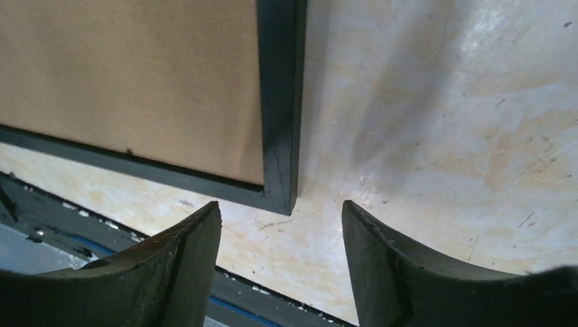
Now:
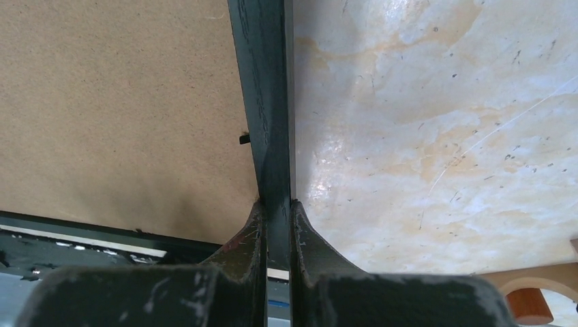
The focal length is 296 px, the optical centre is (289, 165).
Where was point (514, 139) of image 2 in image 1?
out of view
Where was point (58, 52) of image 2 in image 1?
out of view
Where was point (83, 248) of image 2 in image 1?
[87, 215]
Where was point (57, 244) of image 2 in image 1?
[63, 205]
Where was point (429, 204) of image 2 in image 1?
[489, 226]
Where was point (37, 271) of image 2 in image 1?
[41, 232]
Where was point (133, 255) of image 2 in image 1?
[133, 232]
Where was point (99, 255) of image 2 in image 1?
[100, 227]
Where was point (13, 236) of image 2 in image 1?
[25, 187]
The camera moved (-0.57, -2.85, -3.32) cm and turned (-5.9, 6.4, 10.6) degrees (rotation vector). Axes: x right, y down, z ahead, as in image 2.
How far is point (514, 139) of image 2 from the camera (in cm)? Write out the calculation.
Match in image 1: out of view, so can't triangulate
Depth by eye ≈ 14.9 cm
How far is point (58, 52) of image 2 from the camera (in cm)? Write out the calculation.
Match in image 1: out of view, so can't triangulate
Depth by eye ≈ 13.6 cm
